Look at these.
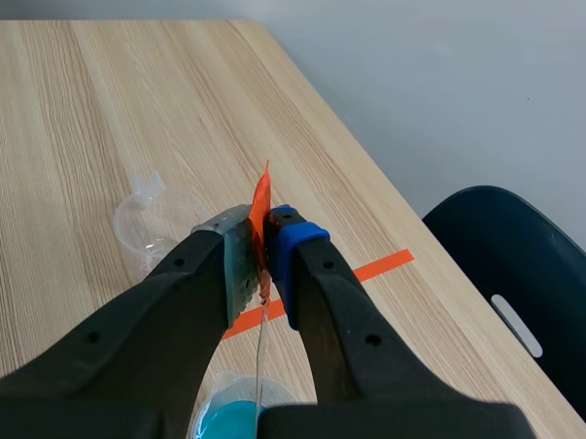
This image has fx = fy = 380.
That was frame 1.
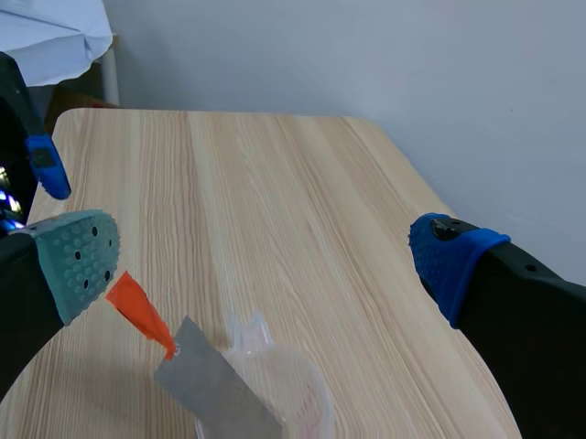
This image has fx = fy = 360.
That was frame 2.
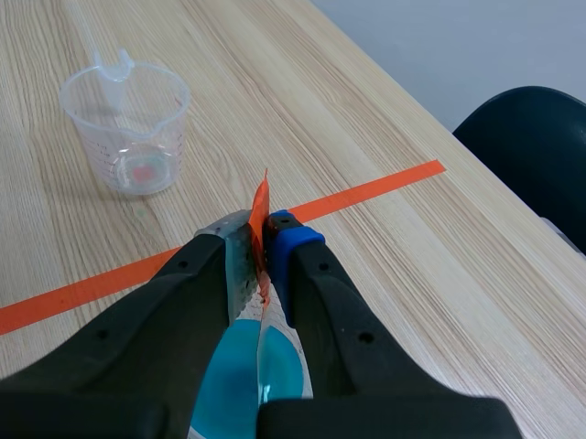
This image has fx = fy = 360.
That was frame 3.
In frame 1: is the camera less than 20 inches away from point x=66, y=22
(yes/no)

no

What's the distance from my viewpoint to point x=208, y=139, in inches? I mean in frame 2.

23.8

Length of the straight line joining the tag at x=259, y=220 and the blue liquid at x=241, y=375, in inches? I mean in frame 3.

6.6

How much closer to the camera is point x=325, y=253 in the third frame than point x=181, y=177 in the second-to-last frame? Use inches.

16.8

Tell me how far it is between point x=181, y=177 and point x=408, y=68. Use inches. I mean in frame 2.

19.0

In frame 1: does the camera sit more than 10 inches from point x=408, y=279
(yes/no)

yes

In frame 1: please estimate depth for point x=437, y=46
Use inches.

33.5

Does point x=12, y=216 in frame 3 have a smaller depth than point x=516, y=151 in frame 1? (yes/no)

yes

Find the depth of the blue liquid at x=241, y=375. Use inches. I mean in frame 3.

9.7

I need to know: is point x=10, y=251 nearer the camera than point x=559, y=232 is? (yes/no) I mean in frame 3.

yes

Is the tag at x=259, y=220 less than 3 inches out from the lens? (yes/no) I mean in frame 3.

no

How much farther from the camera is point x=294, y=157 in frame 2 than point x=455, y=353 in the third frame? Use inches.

12.4

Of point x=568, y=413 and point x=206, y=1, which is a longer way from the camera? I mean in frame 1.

point x=206, y=1

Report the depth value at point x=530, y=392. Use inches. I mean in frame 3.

11.7

